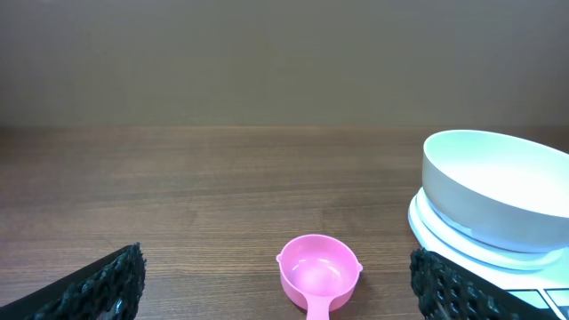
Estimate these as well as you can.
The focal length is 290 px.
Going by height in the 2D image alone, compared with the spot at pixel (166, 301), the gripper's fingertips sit higher.
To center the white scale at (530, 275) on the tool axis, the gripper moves 231 millimeters right and 143 millimeters down.
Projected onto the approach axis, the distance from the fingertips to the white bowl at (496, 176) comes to 247 millimeters.
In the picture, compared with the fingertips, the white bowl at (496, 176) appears higher.
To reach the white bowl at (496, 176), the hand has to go right.
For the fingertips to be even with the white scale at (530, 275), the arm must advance 124 millimeters.
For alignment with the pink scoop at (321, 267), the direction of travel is right.
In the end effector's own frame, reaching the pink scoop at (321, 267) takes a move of 37 millimeters right, 152 millimeters down and 143 millimeters forward.
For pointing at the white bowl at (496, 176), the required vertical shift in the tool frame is down.
